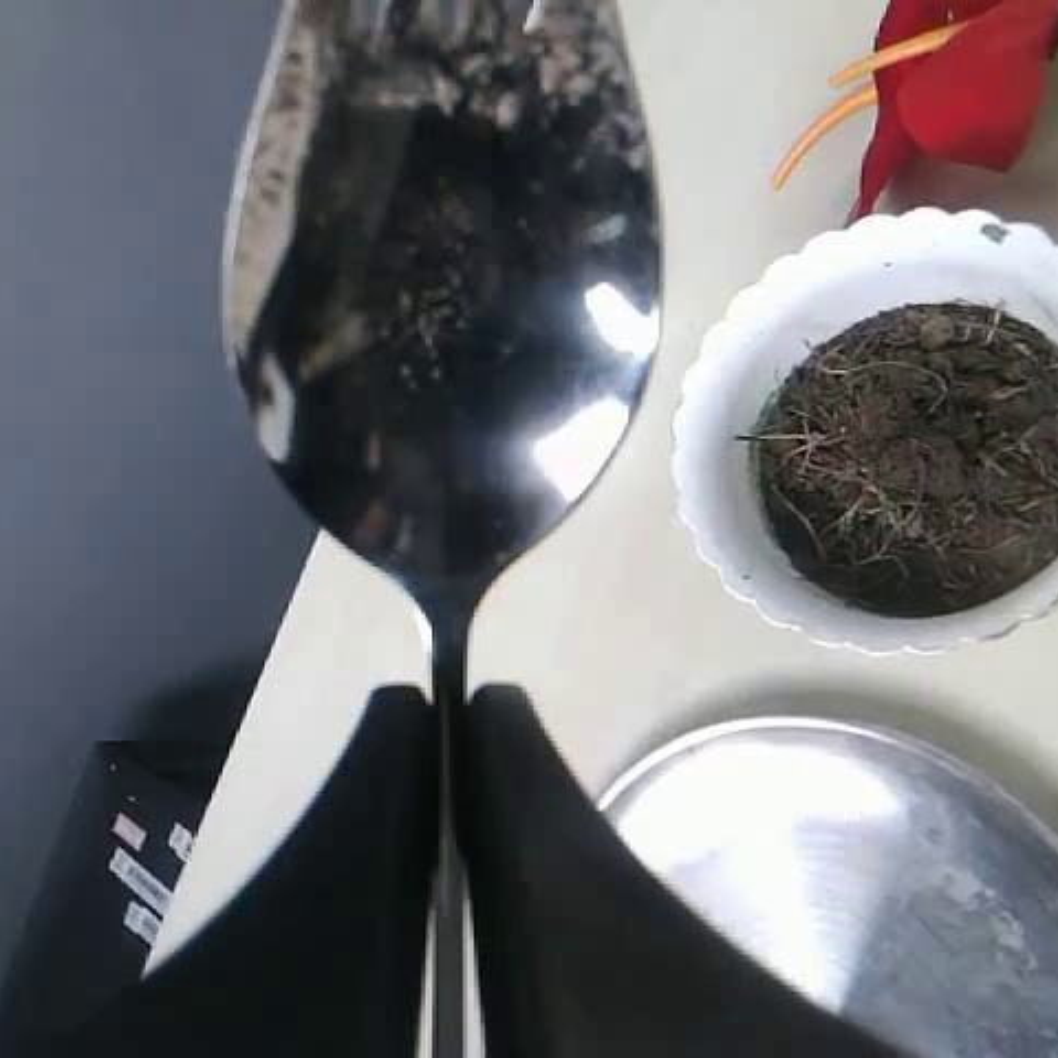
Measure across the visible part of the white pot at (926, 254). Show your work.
Actual span ≈ 12.3 cm
Opposite edges: (909, 214), (909, 651)
Span in the image = 651 − 214 = 437 px
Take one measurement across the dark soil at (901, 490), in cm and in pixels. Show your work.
Actual span ≈ 9.3 cm
Opposite edges: (817, 584), (1041, 335)
Span in the image = √((1041 − 817)² + (584 − 335)²) = 335 px
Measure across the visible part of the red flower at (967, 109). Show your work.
Actual span ≈ 5.1 cm
Opposite edges: (878, 97), (1034, 118)
Span in the image = √((1034 − 878)² + (118 − 97)²) = 157 px
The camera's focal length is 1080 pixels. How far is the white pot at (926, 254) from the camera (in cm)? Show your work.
Depth = focal length × actual span ÷ span in the image = 1080 × 12.3 ÷ 437 = 30.4 cm
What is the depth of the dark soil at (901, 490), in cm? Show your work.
Depth = focal length × actual span ÷ span in the image = 1080 × 9.3 ÷ 335 = 30.0 cm
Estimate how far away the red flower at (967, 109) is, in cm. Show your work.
Depth = focal length × actual span ÷ span in the image = 1080 × 5.1 ÷ 157 = 35.1 cm
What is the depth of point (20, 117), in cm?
66.0
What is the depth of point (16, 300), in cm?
69.8
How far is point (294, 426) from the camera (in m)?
0.109
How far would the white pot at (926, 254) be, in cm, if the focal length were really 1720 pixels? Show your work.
Depth = focal length × actual span ÷ span in the image = 1720 × 12.3 ÷ 437 = 48.4 cm
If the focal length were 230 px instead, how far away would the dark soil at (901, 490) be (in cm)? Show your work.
Depth = focal length × actual span ÷ span in the image = 230 × 9.3 ÷ 335 = 6.4 cm
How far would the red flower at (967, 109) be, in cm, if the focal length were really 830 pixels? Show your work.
Depth = focal length × actual span ÷ span in the image = 830 × 5.1 ÷ 157 = 27.0 cm
